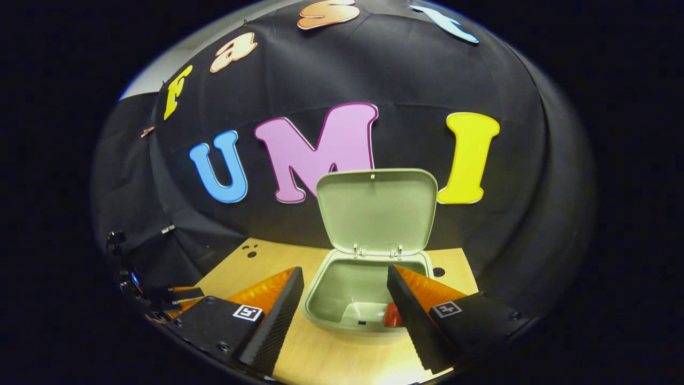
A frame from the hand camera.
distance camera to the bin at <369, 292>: 38.5 centimetres
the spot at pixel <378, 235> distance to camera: 29.2 centimetres
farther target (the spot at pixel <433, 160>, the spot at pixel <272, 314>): The spot at pixel <433, 160>
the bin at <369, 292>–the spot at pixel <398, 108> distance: 51.7 centimetres
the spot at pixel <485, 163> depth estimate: 33.2 centimetres
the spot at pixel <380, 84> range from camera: 30.6 centimetres
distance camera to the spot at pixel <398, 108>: 32.9 centimetres
